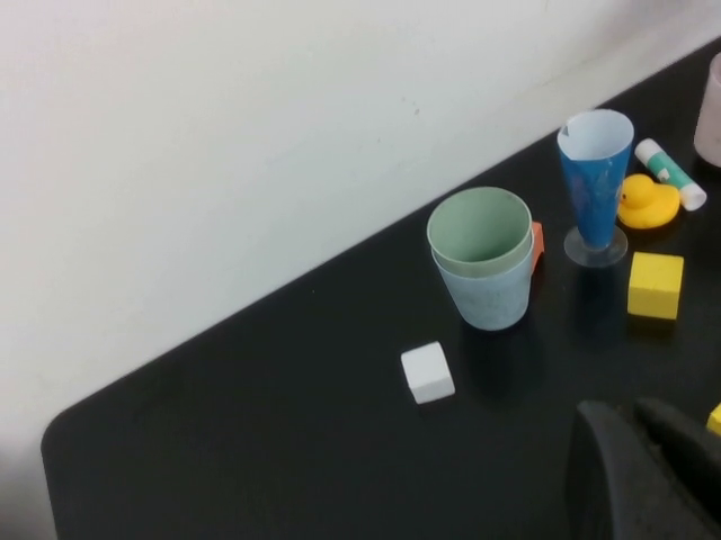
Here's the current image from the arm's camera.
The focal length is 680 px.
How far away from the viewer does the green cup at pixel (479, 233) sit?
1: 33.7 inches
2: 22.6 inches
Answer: 2: 22.6 inches
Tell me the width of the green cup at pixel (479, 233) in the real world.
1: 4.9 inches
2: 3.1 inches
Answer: 2: 3.1 inches
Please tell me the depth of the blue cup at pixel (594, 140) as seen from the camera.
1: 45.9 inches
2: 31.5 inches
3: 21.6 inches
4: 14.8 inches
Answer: 3: 21.6 inches
